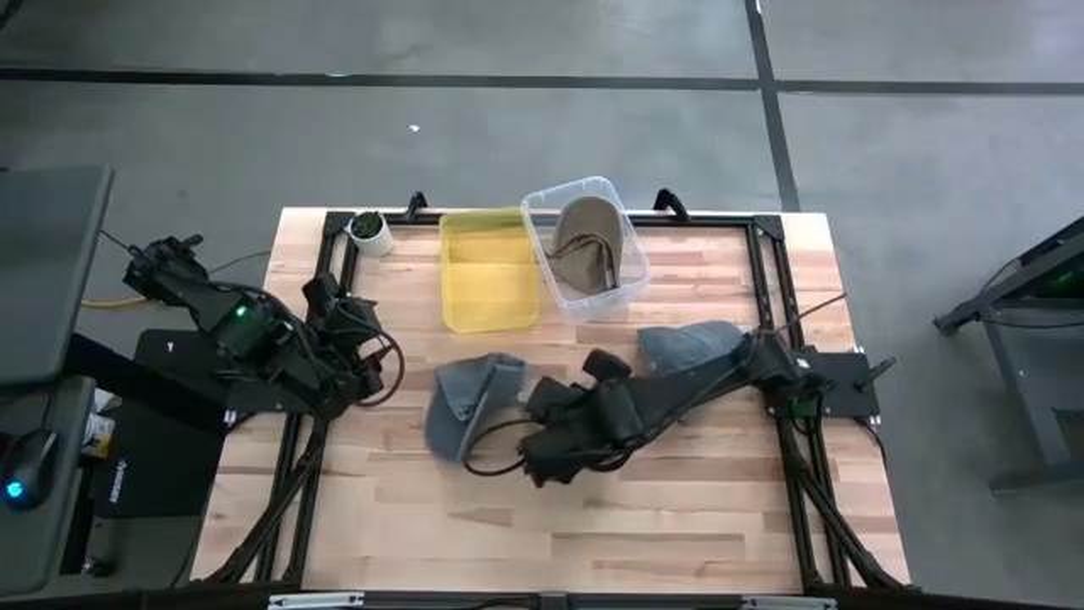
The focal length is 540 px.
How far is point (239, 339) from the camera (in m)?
0.58
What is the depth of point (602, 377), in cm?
74.5
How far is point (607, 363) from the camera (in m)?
0.75
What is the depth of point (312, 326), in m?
0.68
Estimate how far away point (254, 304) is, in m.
0.59
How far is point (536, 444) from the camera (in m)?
0.62
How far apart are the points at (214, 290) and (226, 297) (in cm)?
2.6
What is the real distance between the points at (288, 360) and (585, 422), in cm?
34.6
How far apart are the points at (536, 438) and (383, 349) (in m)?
0.29
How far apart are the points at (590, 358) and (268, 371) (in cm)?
40.3
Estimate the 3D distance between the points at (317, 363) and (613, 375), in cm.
38.2
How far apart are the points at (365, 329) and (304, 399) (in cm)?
11.5
